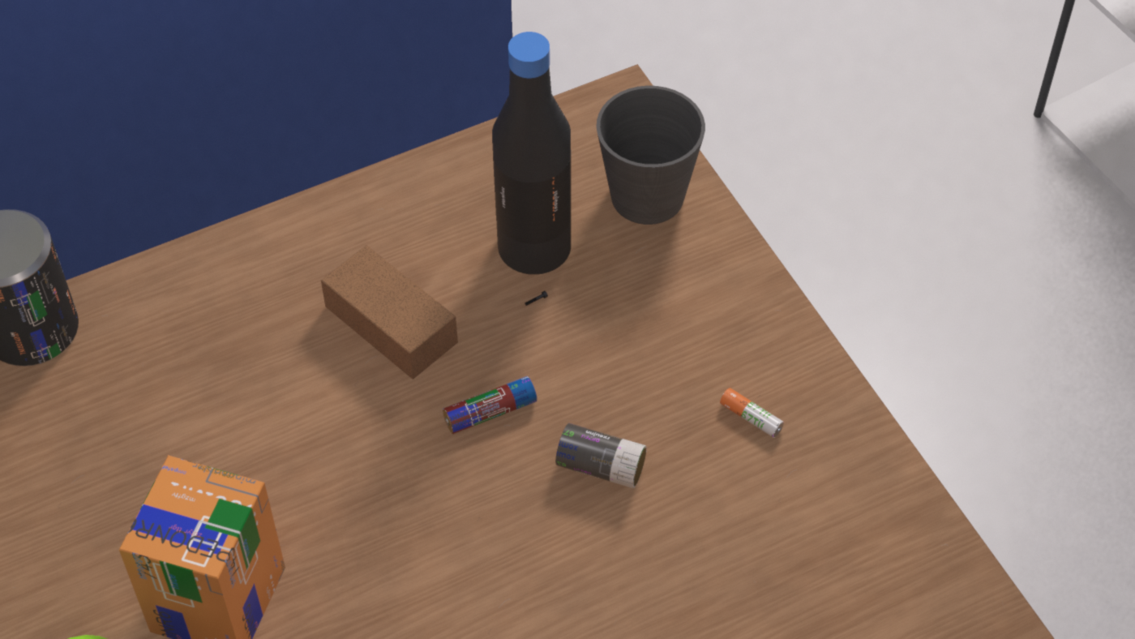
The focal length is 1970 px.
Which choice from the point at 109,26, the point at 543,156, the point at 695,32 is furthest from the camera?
the point at 695,32

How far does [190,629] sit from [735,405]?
1.435 feet

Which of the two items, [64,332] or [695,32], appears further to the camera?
[695,32]

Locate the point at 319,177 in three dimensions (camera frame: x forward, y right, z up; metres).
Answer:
(2.084, -0.263, 0.151)

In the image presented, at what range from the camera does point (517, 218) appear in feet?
5.023

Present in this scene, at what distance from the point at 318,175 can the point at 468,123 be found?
175 mm

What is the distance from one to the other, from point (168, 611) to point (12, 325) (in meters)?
0.275

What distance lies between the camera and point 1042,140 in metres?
2.541

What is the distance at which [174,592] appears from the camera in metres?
1.328

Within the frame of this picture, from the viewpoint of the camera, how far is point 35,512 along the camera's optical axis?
1456mm

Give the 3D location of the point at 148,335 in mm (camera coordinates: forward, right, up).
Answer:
(1551, -330, -12)

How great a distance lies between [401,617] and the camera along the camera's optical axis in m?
1.404

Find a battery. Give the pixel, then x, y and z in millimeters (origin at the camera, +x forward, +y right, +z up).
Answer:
[751, 413], at (1490, 140, -71)

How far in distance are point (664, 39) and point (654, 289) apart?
1132 millimetres

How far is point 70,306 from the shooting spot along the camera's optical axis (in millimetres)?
1528

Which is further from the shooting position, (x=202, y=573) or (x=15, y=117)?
(x=15, y=117)

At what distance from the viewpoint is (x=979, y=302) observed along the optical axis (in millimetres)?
2388

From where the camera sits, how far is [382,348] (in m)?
1.531
